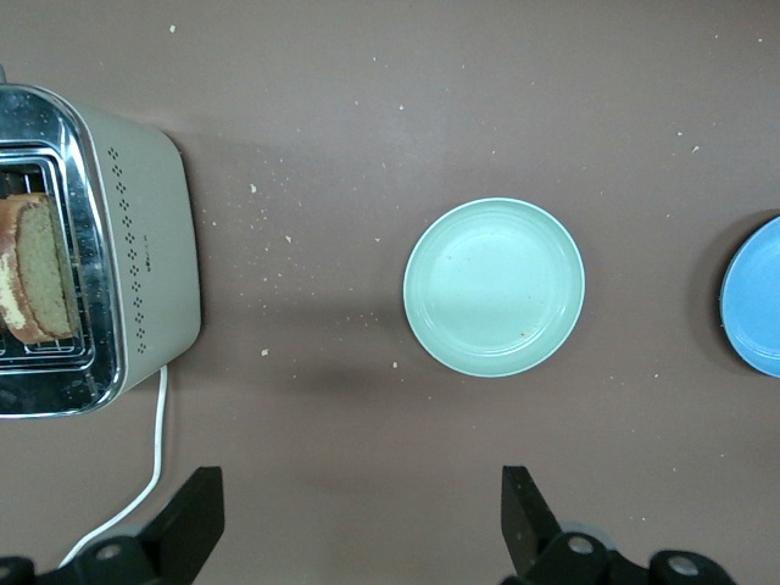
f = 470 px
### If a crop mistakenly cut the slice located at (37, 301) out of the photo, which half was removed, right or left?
Left

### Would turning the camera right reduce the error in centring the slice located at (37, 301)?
No

